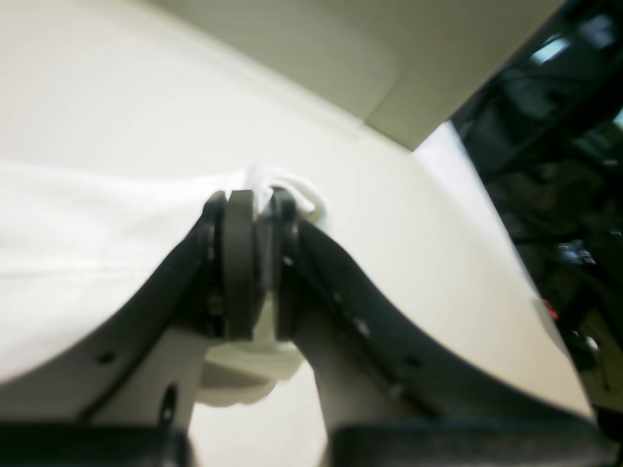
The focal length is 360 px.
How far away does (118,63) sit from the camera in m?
0.315

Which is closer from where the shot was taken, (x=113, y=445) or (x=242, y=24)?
(x=113, y=445)

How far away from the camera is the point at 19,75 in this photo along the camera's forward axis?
24.6cm

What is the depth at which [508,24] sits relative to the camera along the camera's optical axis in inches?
16.93

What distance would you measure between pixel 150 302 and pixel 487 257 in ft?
1.704

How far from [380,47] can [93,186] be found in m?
0.383

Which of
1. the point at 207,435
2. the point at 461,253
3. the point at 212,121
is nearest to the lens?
the point at 207,435

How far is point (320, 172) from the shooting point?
39.7 centimetres

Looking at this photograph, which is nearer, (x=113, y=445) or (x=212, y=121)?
(x=113, y=445)

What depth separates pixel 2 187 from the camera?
195 mm

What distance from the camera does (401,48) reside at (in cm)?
45.4

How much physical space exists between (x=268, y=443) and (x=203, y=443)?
0.038 metres

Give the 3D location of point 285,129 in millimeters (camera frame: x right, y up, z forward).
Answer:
(-32, 120, 410)

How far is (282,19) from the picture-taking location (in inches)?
17.07

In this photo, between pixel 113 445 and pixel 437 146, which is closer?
pixel 113 445

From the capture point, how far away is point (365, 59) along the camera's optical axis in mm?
468

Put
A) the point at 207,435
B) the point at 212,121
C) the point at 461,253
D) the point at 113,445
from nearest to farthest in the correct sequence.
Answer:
the point at 113,445 < the point at 207,435 < the point at 212,121 < the point at 461,253

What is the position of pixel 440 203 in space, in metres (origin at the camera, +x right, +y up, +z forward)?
(0.185, 0.044, 0.535)

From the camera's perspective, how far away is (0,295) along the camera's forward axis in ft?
0.543

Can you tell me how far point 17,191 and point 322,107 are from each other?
390mm

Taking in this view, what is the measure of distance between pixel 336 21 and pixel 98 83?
0.942 ft

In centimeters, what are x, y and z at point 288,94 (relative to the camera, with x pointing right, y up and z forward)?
(-3.2, 18.3, 46.8)
